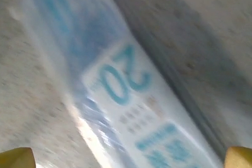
(1) How far is the ruler pack seen at (118, 98) in front of your fingers, counting only the direction they point? Reply in plain English.
Solution: About 5.8 centimeters along the axis.
